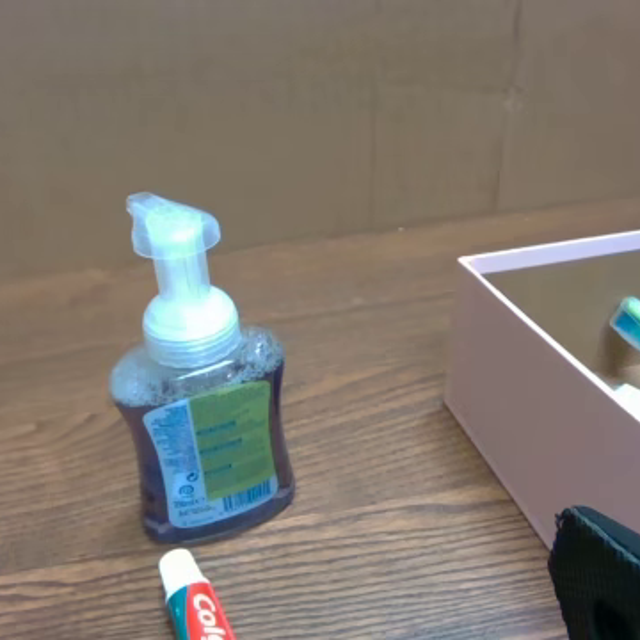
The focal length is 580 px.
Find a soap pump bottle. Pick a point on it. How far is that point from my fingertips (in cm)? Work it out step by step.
Where the fingertips would meet: pixel (268, 526), depth ≈ 9.5 cm
Soap pump bottle: pixel (194, 381), depth ≈ 25.2 cm
Ahead = object depth − fingertip depth = 25.2 − 9.5 = 15.7 cm
Right of the fingertips ≈ -3.4 cm
Down from the fingertips ≈ -0.8 cm
Distance = √(ahead² + right² + down²) = √(15.7² + (-3.4)² + (-0.8)²) = 16.1 cm
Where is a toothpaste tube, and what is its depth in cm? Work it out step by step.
Pixel: (191, 596)
Edge pixels: (168, 610), (212, 590)
Size in pixels = √((212 − 168)² + (610 − 590)²) = 48 px
Actual size ≈ 2.0 cm
Distance = focal length × actual size / size in pixels = 580 × 2.0 / 48 = 24.2 cm
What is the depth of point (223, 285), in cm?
55.2
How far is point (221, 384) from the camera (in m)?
0.255
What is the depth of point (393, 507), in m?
0.308
